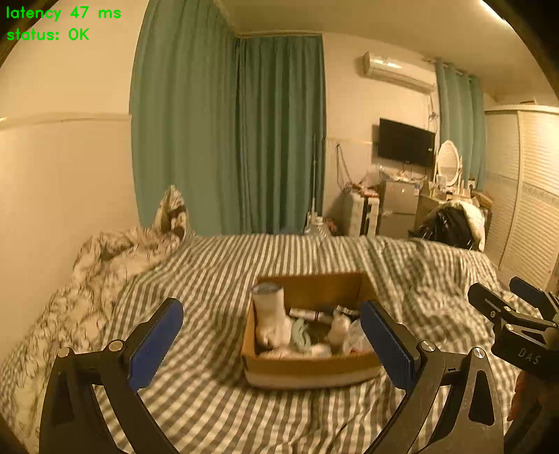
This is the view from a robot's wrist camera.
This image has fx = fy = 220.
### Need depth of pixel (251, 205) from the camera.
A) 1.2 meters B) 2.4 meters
B

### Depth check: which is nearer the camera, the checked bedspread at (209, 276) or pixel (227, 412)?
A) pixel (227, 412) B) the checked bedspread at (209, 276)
A

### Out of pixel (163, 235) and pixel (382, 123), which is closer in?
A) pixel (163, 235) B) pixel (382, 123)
A

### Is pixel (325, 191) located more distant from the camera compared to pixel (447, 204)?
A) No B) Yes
B

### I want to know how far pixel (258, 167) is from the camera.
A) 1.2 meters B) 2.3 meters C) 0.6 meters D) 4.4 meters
B

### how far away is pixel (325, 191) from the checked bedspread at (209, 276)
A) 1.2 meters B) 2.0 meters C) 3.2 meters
B

